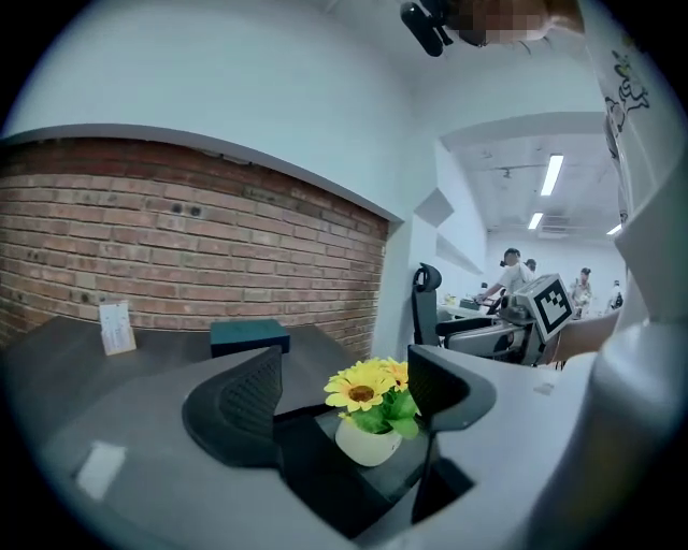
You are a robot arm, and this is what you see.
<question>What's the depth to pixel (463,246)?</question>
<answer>Approximately 81.7 inches</answer>
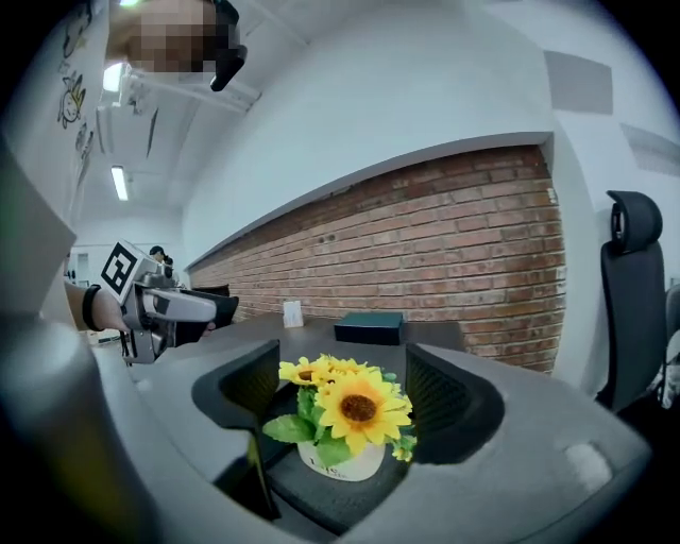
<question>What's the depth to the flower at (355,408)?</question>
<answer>Approximately 5.2 inches</answer>
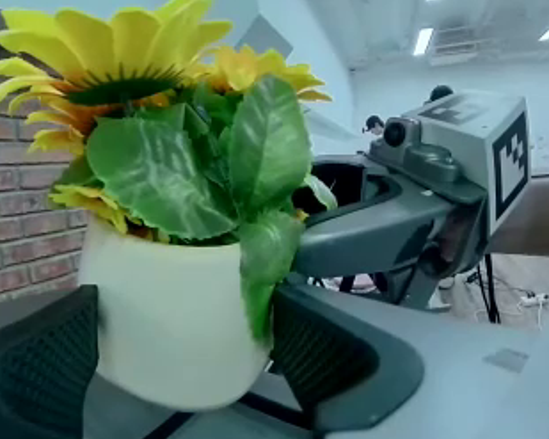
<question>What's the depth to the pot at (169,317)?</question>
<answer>Approximately 3.0 inches</answer>
